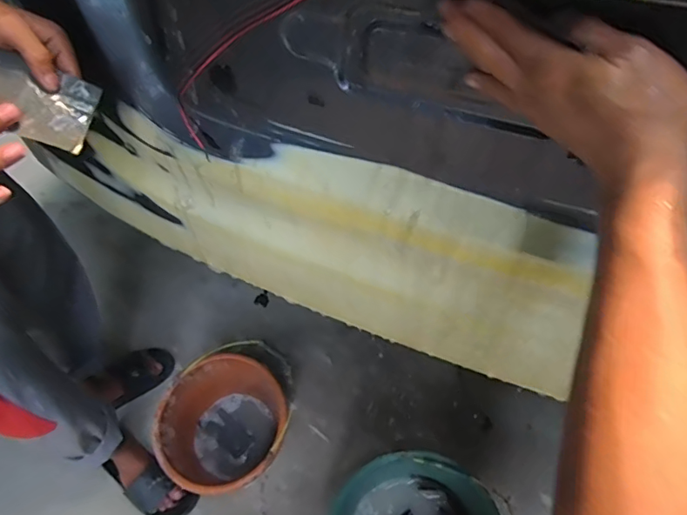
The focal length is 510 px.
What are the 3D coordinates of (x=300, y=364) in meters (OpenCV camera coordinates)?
(-0.112, 0.277, 1.321)

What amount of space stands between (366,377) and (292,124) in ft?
3.04

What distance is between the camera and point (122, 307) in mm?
1351

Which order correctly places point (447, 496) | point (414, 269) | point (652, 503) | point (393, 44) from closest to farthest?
point (652, 503) → point (393, 44) → point (414, 269) → point (447, 496)

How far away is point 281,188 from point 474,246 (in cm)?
18.9

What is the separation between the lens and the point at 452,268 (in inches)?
19.10

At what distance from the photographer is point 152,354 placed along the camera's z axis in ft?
4.27

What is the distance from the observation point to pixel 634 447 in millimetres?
234

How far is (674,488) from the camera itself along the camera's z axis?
8.92 inches

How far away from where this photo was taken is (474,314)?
20.54 inches

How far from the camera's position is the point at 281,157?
0.48 metres

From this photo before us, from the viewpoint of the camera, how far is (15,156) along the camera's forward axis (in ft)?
1.32

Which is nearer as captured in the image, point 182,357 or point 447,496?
point 447,496

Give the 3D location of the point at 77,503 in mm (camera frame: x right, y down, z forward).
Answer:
(-599, 553, 1108)

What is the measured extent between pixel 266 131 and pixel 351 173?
0.298 ft

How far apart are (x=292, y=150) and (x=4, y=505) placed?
1127 mm

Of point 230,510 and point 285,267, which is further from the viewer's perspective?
point 230,510

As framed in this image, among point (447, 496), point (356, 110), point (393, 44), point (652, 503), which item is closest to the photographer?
point (652, 503)

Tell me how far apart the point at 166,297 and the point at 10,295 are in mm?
691

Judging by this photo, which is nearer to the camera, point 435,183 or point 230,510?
point 435,183

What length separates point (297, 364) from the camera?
1323mm

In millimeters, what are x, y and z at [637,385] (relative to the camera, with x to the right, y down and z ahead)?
(138, 60, 249)

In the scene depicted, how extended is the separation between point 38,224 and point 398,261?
2.221 feet
